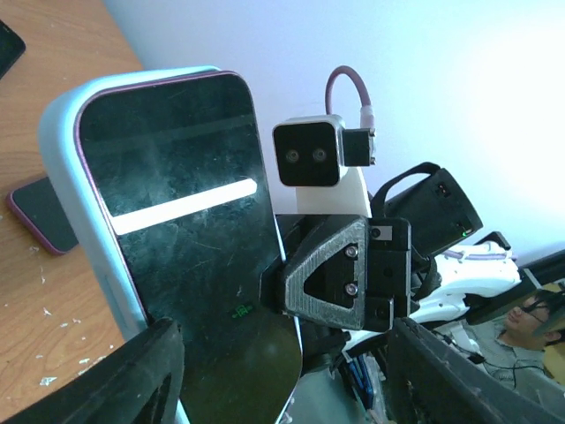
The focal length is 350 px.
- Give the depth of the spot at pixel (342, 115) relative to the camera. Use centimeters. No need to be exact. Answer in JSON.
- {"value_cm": 70}
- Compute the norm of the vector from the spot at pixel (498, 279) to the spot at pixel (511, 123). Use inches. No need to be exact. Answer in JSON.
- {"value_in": 15}
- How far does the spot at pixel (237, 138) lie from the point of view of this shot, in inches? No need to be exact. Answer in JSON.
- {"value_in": 5}
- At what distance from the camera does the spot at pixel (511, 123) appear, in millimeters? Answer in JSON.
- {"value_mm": 653}
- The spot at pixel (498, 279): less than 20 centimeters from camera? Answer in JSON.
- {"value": false}
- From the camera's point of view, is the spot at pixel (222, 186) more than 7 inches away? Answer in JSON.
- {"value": false}
